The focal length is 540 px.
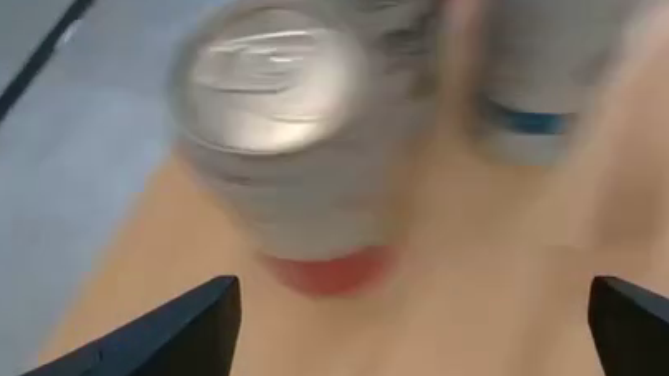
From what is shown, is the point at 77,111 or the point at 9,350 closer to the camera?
the point at 9,350

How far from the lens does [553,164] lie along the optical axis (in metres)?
0.249

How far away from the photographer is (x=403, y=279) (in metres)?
0.236

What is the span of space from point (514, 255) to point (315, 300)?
9.0 cm

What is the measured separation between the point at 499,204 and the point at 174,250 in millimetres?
154

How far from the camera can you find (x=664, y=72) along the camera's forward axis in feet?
1.403

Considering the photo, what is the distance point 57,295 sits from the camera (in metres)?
1.239

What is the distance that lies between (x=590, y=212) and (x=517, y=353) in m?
0.210

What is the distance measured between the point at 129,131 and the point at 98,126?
0.293 ft

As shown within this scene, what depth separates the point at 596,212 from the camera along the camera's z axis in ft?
1.263

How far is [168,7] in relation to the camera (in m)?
1.584

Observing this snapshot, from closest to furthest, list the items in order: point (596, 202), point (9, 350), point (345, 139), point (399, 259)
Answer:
point (345, 139)
point (399, 259)
point (596, 202)
point (9, 350)

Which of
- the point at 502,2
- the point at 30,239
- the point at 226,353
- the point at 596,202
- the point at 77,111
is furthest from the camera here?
the point at 77,111

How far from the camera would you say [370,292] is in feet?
0.774

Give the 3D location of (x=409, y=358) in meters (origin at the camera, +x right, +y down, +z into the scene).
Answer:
(0.032, 0.072, 0.221)

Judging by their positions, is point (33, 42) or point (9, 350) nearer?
point (9, 350)

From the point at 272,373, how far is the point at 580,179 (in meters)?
0.286

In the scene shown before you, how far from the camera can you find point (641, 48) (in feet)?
1.445

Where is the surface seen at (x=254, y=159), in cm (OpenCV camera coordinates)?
(-2.1, -0.7, 14.2)

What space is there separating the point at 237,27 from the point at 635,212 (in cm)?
34.2

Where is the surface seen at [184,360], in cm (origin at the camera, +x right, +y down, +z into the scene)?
(-2.3, 2.7, 8.4)

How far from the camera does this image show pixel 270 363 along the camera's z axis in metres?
0.229

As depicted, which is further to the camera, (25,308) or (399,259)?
(25,308)
